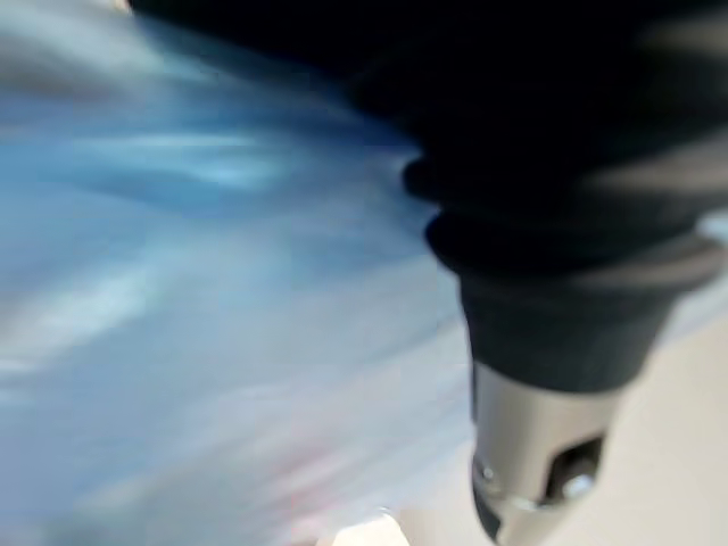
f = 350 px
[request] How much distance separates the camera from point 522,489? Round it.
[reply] 6 inches
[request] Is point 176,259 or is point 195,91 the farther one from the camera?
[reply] Point 176,259
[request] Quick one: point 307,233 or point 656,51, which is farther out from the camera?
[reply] Point 307,233
